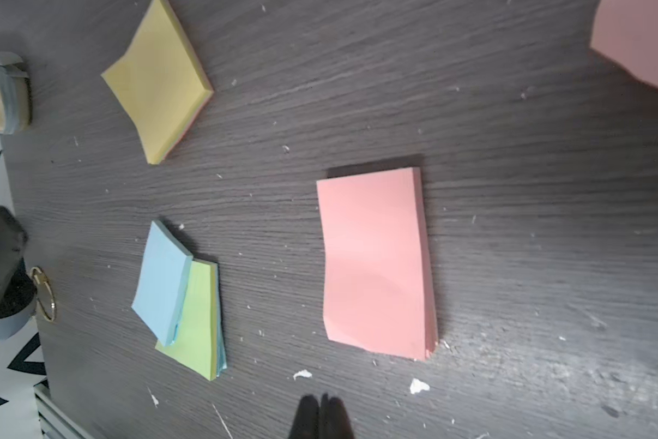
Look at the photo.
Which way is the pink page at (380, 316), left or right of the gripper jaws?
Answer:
Right, judging by the image.
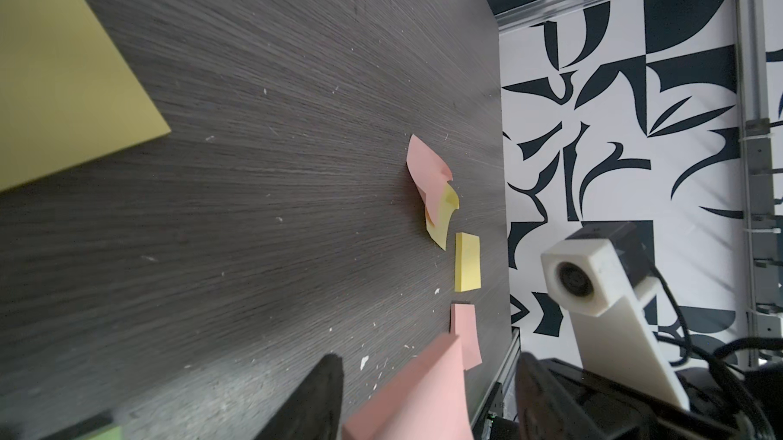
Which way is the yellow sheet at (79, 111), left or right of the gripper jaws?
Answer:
Left, judging by the image.
